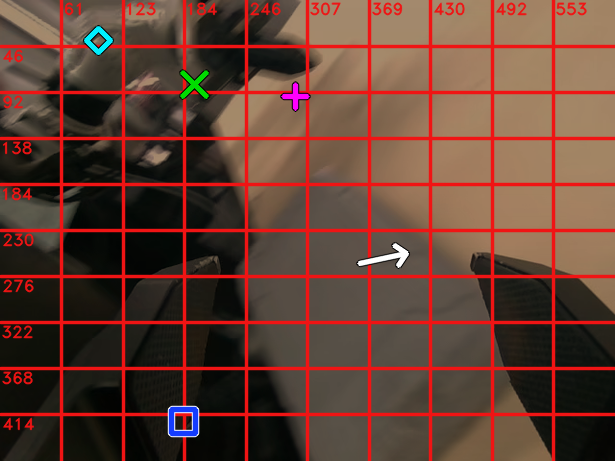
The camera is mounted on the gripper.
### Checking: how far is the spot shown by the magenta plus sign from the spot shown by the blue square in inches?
18.1

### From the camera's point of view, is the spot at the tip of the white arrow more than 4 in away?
yep

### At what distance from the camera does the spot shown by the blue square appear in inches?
2.9

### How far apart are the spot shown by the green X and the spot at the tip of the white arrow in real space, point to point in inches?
9.8

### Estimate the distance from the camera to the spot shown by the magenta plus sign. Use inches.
19.0

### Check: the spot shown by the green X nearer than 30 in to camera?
yep

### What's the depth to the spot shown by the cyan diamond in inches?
12.8

